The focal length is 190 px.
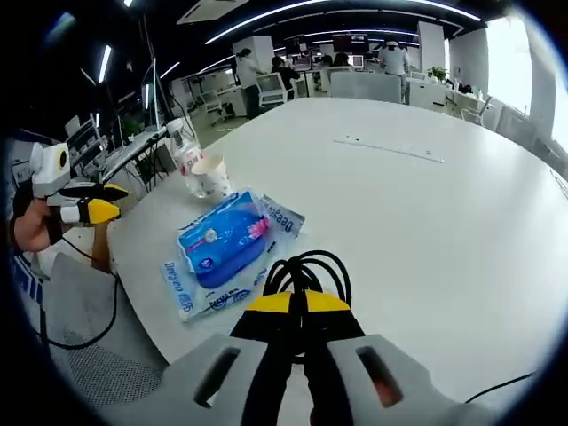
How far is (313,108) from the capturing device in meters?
0.77

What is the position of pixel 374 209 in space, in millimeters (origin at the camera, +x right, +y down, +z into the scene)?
(125, 2, 274)

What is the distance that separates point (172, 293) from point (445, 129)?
904 mm

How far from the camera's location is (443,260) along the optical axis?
0.18m

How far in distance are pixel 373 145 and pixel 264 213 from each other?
1.088 feet

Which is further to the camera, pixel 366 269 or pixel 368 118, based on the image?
pixel 368 118

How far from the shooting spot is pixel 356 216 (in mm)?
271

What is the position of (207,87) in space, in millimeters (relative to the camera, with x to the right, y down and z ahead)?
(-2314, -3213, 3867)

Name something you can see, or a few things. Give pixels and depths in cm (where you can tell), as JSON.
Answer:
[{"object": "pack", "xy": [222, 238], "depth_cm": 24.8}, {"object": "table", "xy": [426, 222], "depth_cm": 23.5}, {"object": "cable", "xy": [303, 269]}]

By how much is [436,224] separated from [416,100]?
3.09 meters

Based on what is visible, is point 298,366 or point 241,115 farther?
point 241,115

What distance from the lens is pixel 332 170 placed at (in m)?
0.37

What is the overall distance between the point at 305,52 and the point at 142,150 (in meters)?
3.58

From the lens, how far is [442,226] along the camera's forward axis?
222 mm

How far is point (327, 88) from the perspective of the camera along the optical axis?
15.124ft

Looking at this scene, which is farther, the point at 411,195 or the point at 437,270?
the point at 411,195

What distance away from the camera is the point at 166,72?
308.1 cm

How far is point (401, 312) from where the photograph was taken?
156 mm
